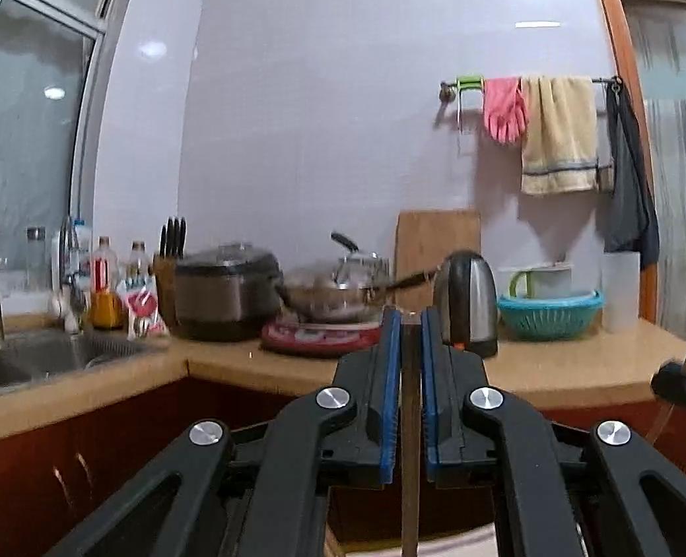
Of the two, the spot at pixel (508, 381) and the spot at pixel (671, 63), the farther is the spot at pixel (671, 63).
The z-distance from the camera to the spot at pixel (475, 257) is 816 mm.
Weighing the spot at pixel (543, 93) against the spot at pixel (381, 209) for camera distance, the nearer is the spot at pixel (543, 93).
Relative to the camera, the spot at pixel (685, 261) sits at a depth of 1087 mm.
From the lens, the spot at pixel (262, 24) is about 1401 mm away.
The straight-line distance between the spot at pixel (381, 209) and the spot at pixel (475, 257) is 508 mm.
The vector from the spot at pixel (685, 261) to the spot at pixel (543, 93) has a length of 846 mm.
